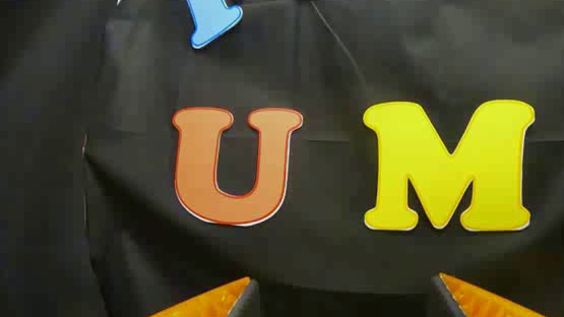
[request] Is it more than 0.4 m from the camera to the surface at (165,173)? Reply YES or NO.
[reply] YES
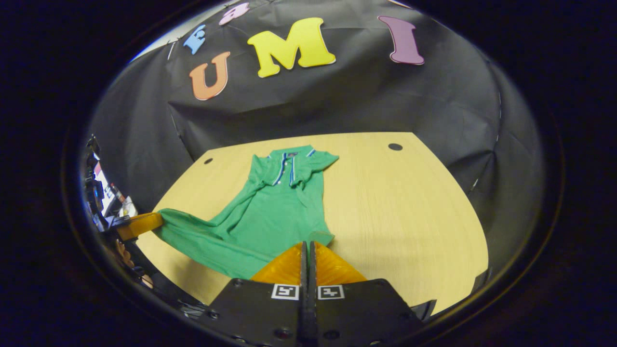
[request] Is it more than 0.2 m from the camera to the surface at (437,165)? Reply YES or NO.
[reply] YES
